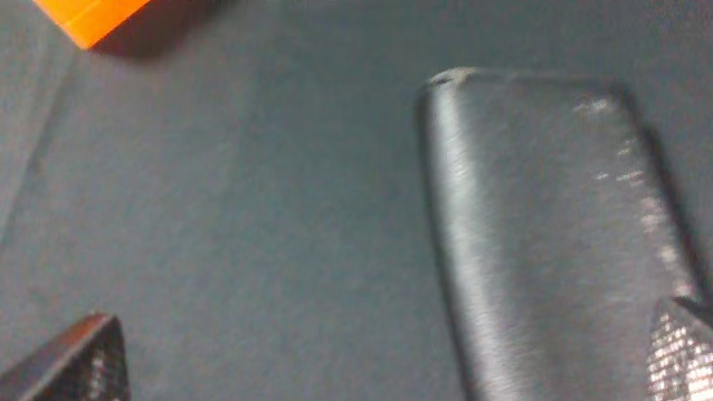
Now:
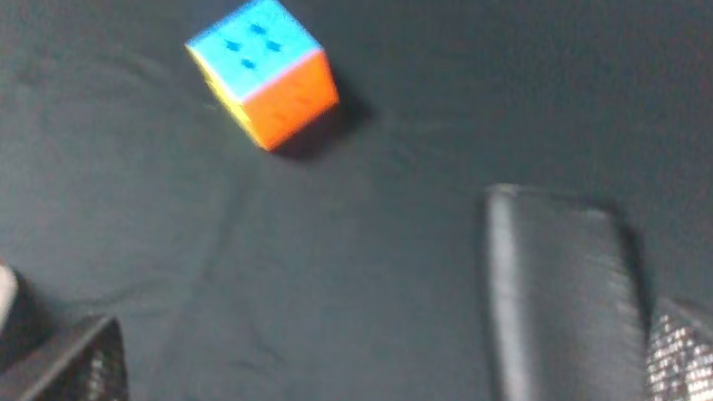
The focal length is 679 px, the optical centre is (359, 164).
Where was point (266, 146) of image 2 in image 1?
[82, 41]
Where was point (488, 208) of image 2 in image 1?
[433, 109]
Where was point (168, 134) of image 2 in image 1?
out of view
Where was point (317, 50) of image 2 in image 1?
out of view
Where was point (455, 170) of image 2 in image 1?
[378, 60]
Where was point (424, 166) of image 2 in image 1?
[331, 58]
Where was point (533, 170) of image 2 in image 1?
[495, 51]
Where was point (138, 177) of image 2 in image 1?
out of view
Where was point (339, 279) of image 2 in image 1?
[205, 241]
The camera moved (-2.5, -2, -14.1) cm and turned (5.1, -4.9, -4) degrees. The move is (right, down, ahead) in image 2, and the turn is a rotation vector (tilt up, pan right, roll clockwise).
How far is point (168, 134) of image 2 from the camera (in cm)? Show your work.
Same point in image 1: out of view, so can't triangulate
Estimated depth ≈ 44.7 cm
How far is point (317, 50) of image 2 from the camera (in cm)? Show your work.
Same point in image 1: out of view, so can't triangulate
Estimated depth ≈ 39.9 cm
